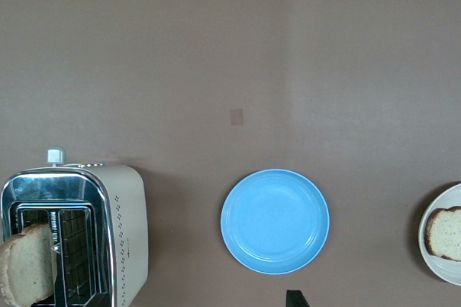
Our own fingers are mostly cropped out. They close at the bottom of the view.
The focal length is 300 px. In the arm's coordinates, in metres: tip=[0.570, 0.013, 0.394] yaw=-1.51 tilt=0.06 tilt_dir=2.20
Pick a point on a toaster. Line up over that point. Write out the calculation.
Toaster: pixel (91, 204)
Spot straight below the gripper: (225, 193)
Gap right in the picture ~ -0.169 m
Gap up in the picture ~ 0.014 m, ignoring height (the point only appears below the landing spot because of the viewpoint)
Picture right, in the arm's axes = (cos(yaw), sin(yaw)) = (cos(-1.51), sin(-1.51)) = (0.061, -0.998)
Picture up, in the arm's axes = (-sin(yaw), cos(yaw)) = (0.998, 0.061)
Move = gap right * picture right + gap up * picture up = -0.169 * (0.061, -0.998) + 0.014 * (0.998, 0.061) = (0.004, 0.170) m
Goal = tip + move = (0.570, 0.013) + (0.004, 0.170) = (0.574, 0.183) m
Length of the move = sqrt(0.004**2 + 0.170**2) = 0.170 m
Lined up already (within 0.02 m)? 0.170 >= 0.02, so no
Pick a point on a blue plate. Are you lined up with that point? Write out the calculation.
Blue plate: pixel (275, 211)
Spot straight below the gripper: (225, 193)
Gap right in the picture ~ 0.093 m
Gap up in the picture ~ -0.035 m
Picture right, in the arm's axes = (cos(yaw), sin(yaw)) = (cos(-1.51), sin(-1.51)) = (0.061, -0.998)
Picture up, in the arm's axes = (-sin(yaw), cos(yaw)) = (0.998, 0.061)
Move = gap right * picture right + gap up * picture up = 0.093 * (0.061, -0.998) + (-0.035) * (0.998, 0.061) = (-0.029, -0.095) m
Goal = tip + move = (0.570, 0.013) + (-0.029, -0.095) = (0.541, -0.082) m
Length of the move = sqrt((-0.029)**2 + (-0.095)**2) = 0.099 m
Lined up (within 0.02 m)? 0.099 >= 0.02, so no
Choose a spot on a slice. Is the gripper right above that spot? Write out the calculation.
Slice: pixel (26, 261)
Spot straight below the gripper: (225, 193)
Gap right in the picture ~ -0.253 m
Gap up in the picture ~ -0.058 m
Picture right, in the arm's axes = (cos(yaw), sin(yaw)) = (cos(-1.51), sin(-1.51)) = (0.061, -0.998)
Picture up, in the arm's axes = (-sin(yaw), cos(yaw)) = (0.998, 0.061)
Move = gap right * picture right + gap up * picture up = -0.253 * (0.061, -0.998) + (-0.058) * (0.998, 0.061) = (-0.073, 0.249) m
Goal = tip + move = (0.570, 0.013) + (-0.073, 0.249) = (0.497, 0.262) m
Length of the move = sqrt((-0.073)**2 + 0.249**2) = 0.259 m
Lined up (within 0.02 m)? 0.259 >= 0.02, so no
